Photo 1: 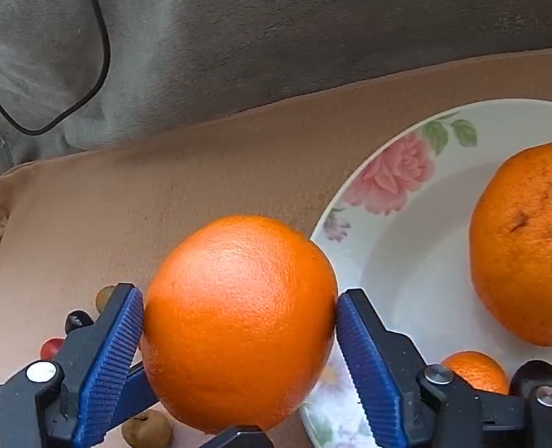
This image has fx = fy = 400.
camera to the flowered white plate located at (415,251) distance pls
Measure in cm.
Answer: 17.7
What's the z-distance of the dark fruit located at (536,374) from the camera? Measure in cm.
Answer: 12.5
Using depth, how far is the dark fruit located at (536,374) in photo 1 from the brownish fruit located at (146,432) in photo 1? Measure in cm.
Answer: 19.5
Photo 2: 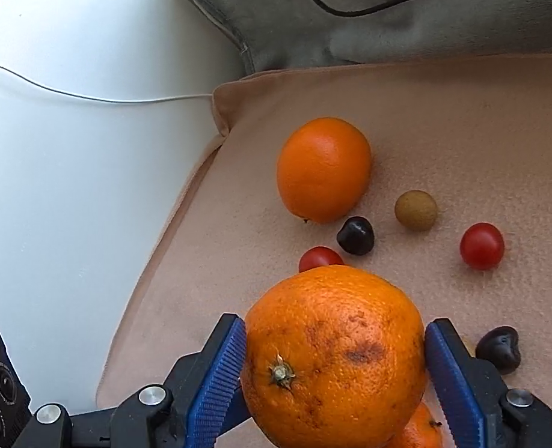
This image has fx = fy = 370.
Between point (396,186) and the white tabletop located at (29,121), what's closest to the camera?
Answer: point (396,186)
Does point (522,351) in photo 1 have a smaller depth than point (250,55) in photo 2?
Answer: Yes
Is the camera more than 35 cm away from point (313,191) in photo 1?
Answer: No
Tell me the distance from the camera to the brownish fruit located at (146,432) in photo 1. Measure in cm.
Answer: 19.5
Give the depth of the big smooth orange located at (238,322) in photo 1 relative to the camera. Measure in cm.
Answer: 10.3
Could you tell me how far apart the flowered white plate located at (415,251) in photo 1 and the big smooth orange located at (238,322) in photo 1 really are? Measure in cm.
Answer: 10.5
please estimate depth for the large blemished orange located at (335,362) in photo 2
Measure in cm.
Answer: 10.7
